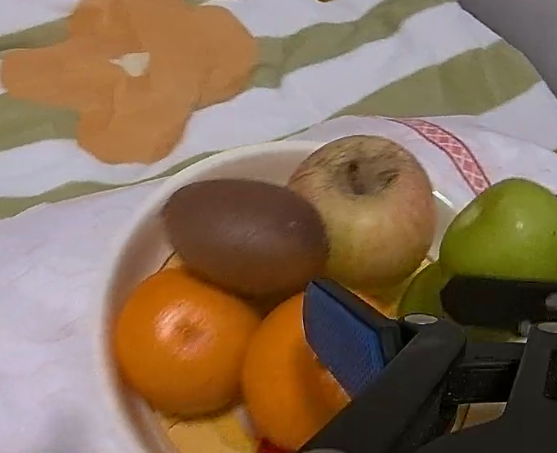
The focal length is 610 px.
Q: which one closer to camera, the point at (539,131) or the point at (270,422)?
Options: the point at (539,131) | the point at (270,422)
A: the point at (270,422)
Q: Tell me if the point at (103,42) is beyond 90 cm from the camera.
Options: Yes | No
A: No
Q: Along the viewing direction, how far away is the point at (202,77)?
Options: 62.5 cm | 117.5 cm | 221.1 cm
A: 62.5 cm
